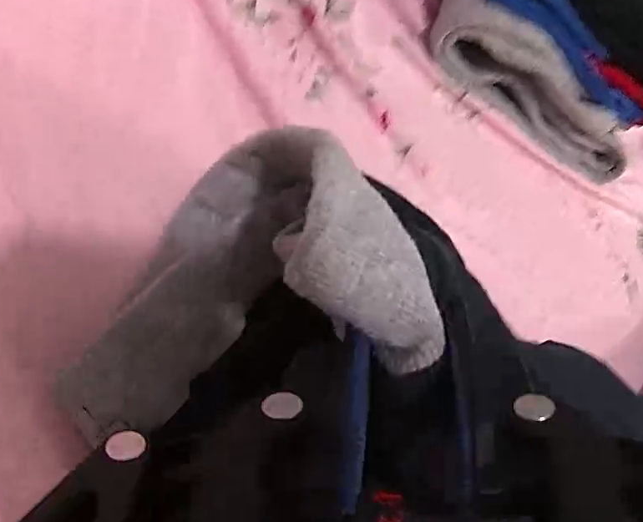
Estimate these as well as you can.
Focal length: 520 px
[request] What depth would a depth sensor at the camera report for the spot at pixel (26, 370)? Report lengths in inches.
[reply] 6.5in
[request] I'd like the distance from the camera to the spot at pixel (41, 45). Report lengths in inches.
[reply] 8.5in
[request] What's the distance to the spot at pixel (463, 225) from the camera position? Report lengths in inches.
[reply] 13.1in
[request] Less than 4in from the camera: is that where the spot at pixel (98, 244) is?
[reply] no
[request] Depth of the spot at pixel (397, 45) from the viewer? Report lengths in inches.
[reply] 14.3in
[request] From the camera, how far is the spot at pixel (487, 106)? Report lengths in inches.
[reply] 15.3in
